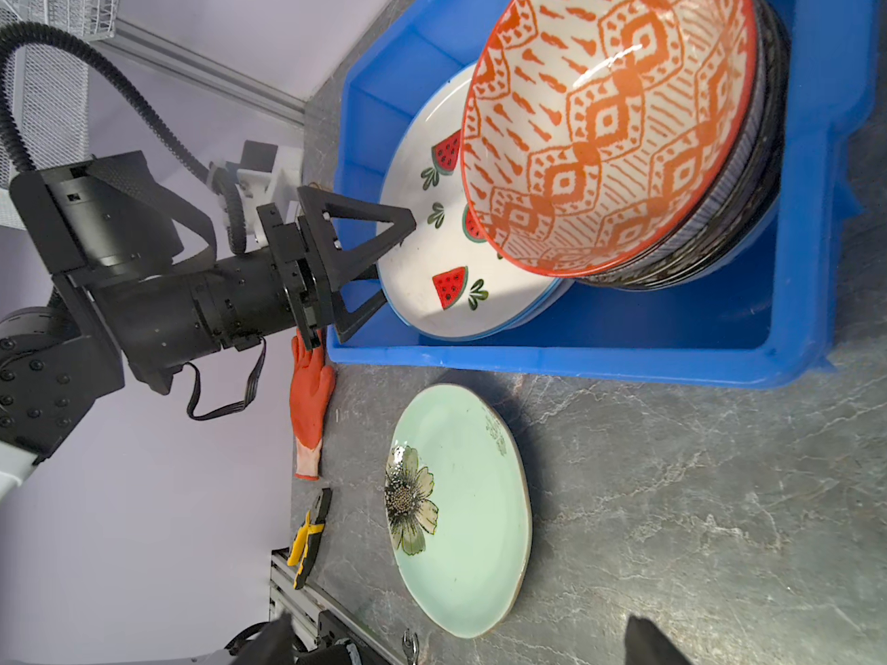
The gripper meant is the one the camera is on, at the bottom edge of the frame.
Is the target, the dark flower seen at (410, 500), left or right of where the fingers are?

Left.

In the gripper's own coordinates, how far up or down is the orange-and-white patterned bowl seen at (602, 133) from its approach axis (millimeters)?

89 millimeters up.

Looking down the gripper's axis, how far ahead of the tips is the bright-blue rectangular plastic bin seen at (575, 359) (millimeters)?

131 millimeters.

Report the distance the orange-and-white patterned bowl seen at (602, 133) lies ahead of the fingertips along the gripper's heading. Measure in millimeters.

187 millimeters.

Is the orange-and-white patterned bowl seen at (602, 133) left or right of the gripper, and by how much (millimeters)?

73 millimeters to the right.

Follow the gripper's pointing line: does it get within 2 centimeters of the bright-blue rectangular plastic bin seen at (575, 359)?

Nope.

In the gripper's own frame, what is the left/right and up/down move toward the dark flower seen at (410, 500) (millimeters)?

44 millimeters to the left; 217 millimeters down.

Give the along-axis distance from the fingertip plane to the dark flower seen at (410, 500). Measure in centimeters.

30.0 centimeters.

